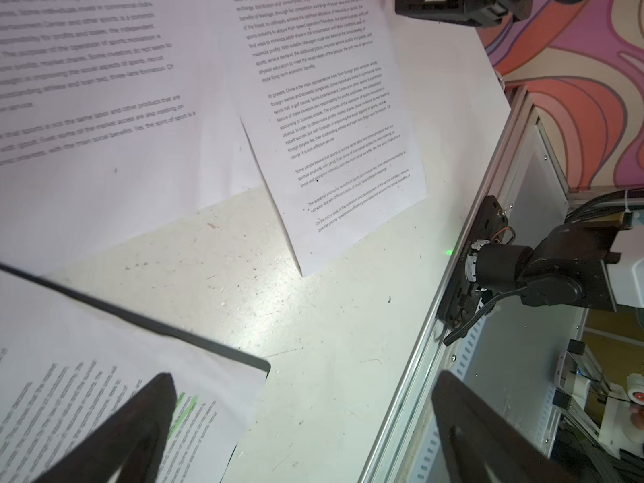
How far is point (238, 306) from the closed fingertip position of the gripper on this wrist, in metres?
0.145

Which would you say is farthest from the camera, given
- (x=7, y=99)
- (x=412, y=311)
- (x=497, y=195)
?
(x=497, y=195)

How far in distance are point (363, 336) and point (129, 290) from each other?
23.4 cm

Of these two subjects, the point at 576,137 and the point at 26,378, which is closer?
the point at 26,378

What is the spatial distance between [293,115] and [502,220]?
38.1 cm

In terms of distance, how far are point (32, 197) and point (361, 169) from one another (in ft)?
0.864

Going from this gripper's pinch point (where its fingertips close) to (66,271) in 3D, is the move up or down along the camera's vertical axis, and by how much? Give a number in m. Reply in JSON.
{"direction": "up", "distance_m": 0.031}

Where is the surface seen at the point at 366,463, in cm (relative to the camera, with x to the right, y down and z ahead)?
(5.1, 24.4, 32.7)

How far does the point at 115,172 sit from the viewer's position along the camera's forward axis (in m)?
0.170

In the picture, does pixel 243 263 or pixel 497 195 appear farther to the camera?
pixel 497 195

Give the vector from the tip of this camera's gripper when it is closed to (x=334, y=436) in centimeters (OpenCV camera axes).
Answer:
(2.1, 14.6, 20.2)

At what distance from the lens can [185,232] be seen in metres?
0.197

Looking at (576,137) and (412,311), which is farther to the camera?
(576,137)

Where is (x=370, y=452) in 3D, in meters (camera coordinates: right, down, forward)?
(0.056, 0.234, 0.330)

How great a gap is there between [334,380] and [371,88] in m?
0.293

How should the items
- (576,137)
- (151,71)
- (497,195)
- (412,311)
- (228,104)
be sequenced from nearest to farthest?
1. (151,71)
2. (228,104)
3. (412,311)
4. (497,195)
5. (576,137)

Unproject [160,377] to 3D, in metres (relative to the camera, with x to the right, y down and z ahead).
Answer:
(-0.053, 0.042, 0.085)

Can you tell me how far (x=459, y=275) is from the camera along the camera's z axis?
394mm

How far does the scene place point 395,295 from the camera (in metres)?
0.337

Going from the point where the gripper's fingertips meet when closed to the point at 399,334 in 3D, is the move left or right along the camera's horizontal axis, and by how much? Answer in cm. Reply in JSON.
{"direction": "right", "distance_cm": 10.3}

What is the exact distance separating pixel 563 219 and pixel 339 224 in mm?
583

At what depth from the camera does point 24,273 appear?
147 millimetres

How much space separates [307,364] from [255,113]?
0.224 meters

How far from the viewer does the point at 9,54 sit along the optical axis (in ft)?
0.451

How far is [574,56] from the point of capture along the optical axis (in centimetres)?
42.4

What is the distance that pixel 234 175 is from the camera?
215mm

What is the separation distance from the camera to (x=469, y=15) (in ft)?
0.802
